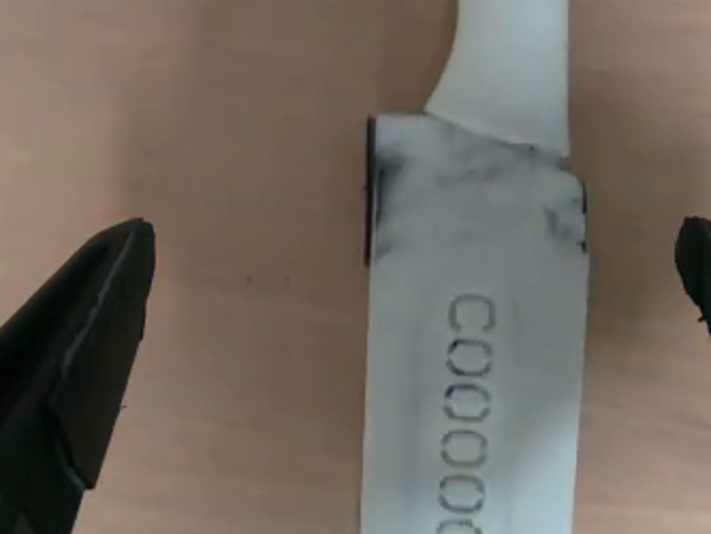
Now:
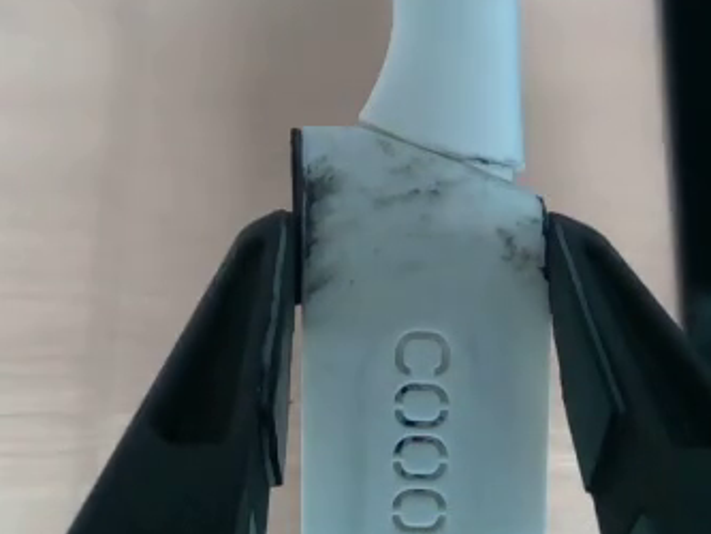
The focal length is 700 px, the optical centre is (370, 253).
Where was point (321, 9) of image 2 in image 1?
out of view
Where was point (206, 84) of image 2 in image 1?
out of view
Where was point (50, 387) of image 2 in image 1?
out of view
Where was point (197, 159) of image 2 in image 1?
[90, 33]
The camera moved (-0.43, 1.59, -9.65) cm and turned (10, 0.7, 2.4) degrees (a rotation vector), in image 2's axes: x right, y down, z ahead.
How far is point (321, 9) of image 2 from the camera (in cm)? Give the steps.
Match in image 1: out of view, so can't triangulate
Depth ≈ 28.2 cm
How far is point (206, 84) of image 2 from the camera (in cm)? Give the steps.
Match in image 1: out of view, so can't triangulate
Depth ≈ 27.7 cm
